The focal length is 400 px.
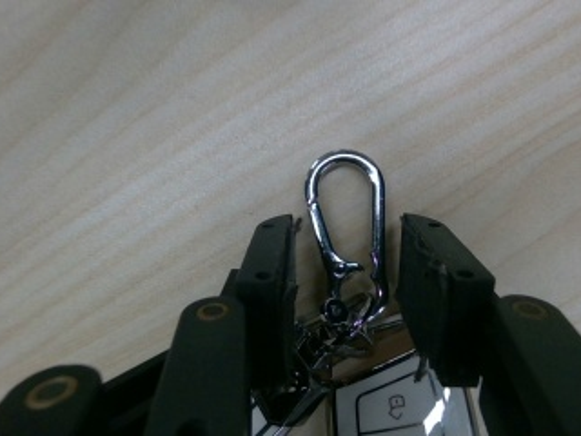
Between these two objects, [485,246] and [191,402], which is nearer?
[191,402]

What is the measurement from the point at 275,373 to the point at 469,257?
4.2 cm

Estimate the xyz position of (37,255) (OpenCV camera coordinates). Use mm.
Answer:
(-74, 11, 121)

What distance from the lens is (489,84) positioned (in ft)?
0.349

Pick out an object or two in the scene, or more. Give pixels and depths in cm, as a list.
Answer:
- car key (387, 404): 8.4 cm

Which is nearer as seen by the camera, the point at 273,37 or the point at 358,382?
the point at 358,382

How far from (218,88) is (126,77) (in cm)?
2.7

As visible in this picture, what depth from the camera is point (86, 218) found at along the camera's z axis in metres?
0.119

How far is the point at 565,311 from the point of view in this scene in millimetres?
108

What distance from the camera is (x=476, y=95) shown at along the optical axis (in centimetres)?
10.7

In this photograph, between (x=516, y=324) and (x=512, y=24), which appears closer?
(x=516, y=324)

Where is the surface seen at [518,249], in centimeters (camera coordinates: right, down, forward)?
(6.5, 0.9, 10.8)

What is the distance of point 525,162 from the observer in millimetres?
107

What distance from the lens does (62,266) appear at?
0.120m

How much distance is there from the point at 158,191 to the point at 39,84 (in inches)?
1.82

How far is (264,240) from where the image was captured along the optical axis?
0.273ft

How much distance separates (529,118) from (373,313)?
0.233 feet

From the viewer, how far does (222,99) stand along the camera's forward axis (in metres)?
0.113
